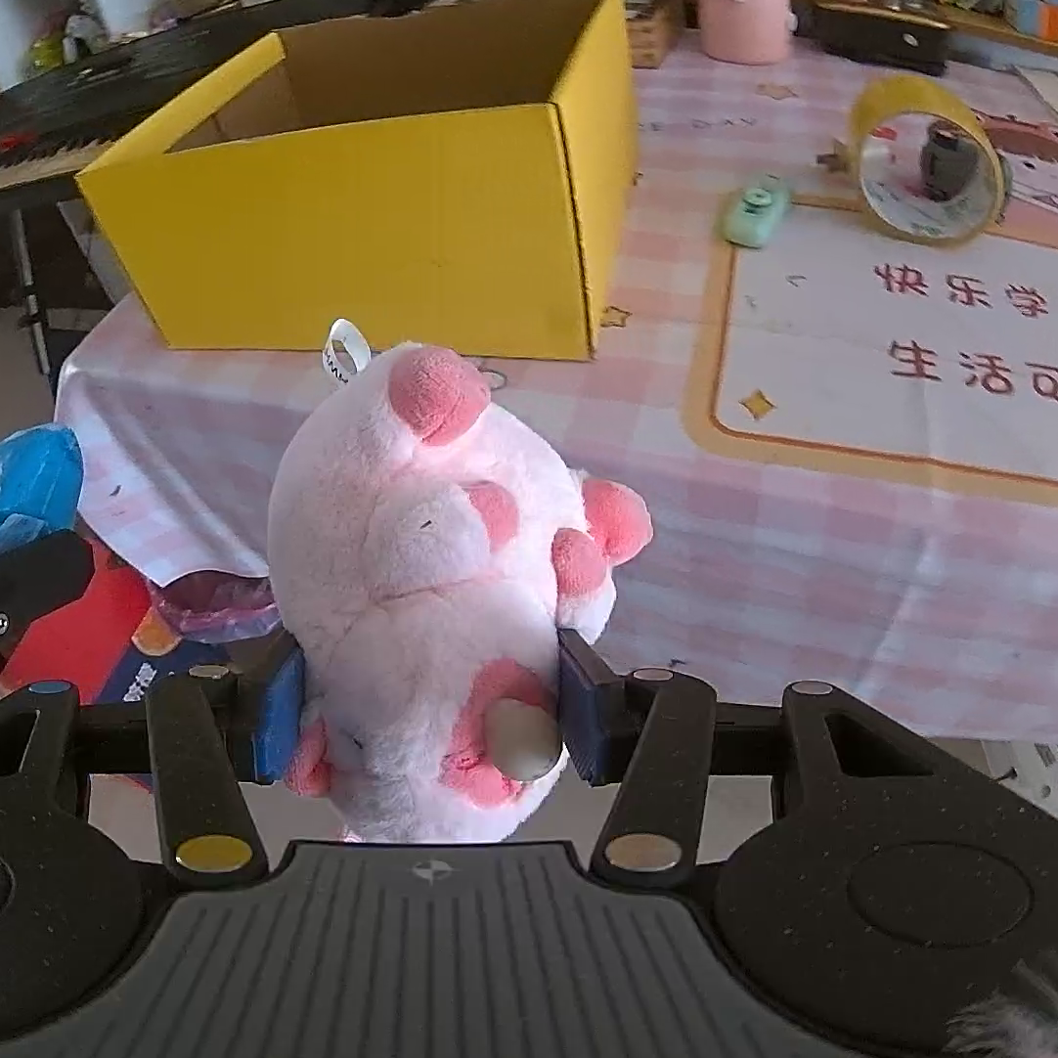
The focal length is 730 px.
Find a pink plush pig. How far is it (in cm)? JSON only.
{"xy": [434, 540], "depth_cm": 11.9}
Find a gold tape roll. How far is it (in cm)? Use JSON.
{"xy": [902, 212], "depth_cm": 33.1}
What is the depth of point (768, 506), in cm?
25.0
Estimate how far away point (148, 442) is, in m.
0.44
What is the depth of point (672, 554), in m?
0.29
